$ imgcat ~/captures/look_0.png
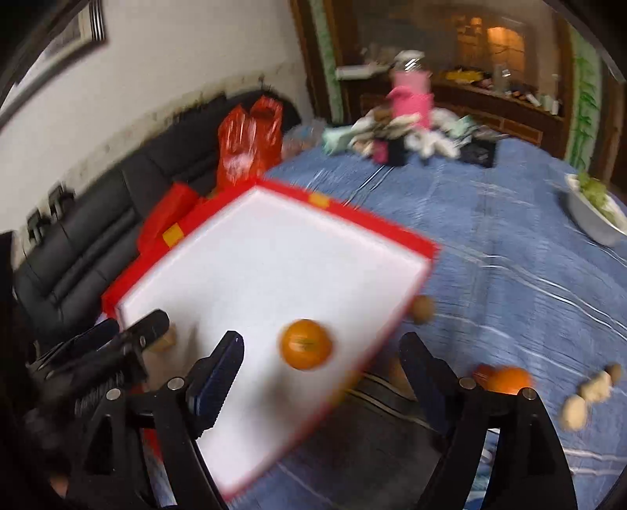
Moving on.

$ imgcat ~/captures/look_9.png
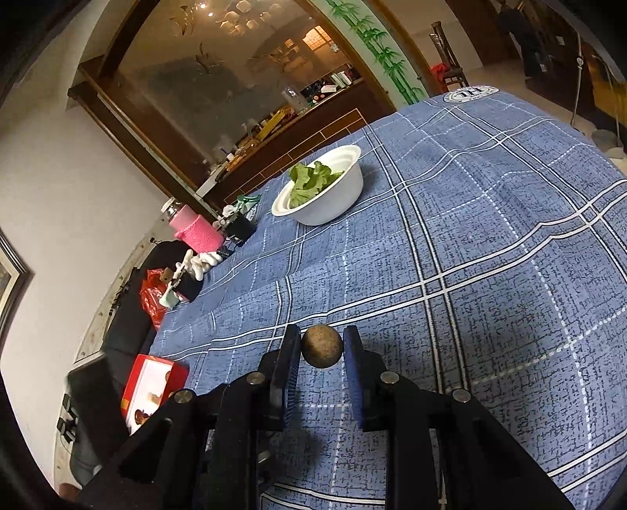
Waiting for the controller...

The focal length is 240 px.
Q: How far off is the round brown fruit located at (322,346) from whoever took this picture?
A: 11 centimeters
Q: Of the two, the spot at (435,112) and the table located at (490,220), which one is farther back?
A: The spot at (435,112)
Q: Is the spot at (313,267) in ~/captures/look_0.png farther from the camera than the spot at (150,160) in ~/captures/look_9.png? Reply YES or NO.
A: NO
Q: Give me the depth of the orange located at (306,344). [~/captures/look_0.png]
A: 15 centimeters
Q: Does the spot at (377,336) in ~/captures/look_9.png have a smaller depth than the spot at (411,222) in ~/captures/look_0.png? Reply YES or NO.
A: YES
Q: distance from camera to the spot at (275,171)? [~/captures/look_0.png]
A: 37 centimeters
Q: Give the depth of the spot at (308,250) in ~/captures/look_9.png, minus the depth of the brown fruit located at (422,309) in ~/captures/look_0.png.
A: 15 centimeters
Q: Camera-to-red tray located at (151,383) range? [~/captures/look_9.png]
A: 36 centimeters
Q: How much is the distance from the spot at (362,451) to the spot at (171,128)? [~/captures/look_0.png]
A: 123 centimeters
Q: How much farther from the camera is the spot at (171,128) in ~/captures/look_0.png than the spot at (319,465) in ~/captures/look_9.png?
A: 67 centimeters
